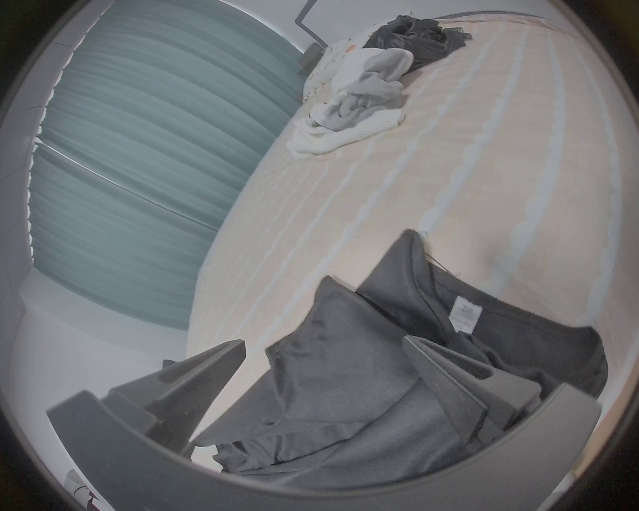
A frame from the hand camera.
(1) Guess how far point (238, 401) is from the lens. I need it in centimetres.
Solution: Roughly 24.2 centimetres.
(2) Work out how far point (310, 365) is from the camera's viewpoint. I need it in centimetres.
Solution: Point (310, 365) sits about 15.9 centimetres away.
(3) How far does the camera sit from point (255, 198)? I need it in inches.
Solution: Approximately 26.4 inches.
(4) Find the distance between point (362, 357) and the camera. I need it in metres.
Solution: The camera is 0.131 metres from point (362, 357).
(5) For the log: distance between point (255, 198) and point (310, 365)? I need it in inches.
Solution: It's about 26.4 inches.
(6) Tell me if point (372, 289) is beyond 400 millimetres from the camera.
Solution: no
